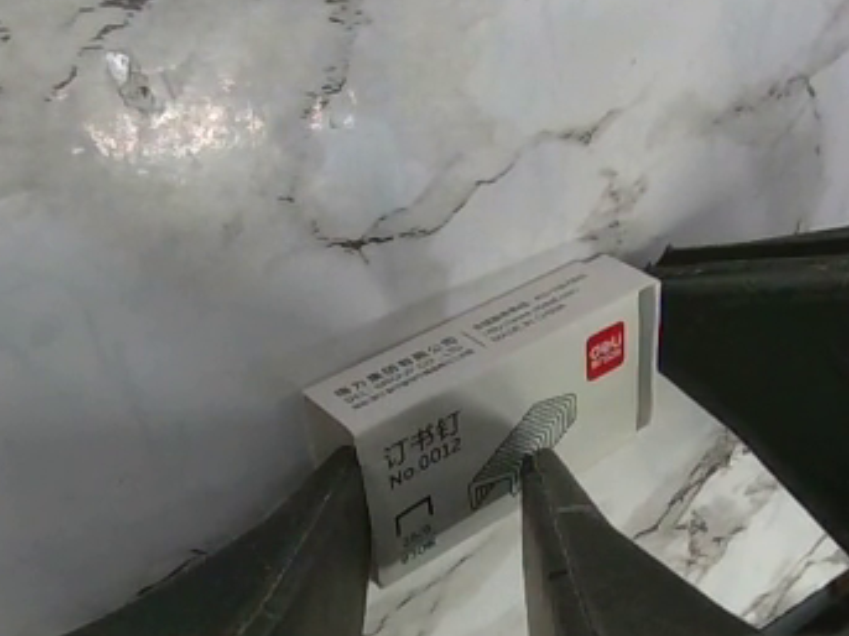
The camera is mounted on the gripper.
What's the lateral misalignment of the small white staple box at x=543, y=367 relative to the jaws (centimeters)? Number only. Positive means right. 1.5
Measured only along the gripper's pointing direction, how far away from the fingertips is the small white staple box (centimeters)? Number only. 1.2
